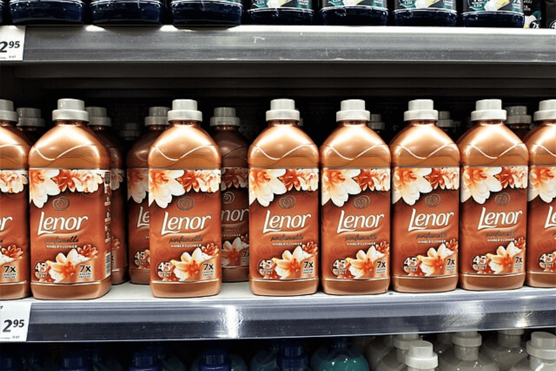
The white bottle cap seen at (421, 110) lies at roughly 0.908 meters from the camera.
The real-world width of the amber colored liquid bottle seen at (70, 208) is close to 0.105 meters.
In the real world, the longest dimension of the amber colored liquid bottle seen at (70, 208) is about 0.268 meters.
